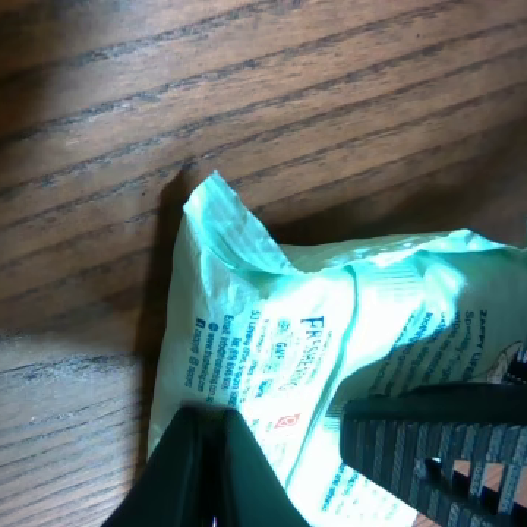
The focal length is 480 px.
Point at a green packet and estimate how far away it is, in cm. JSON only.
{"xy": [318, 327], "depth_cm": 8.7}
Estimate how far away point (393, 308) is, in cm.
8.9
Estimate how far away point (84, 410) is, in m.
0.10
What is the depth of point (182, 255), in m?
0.09
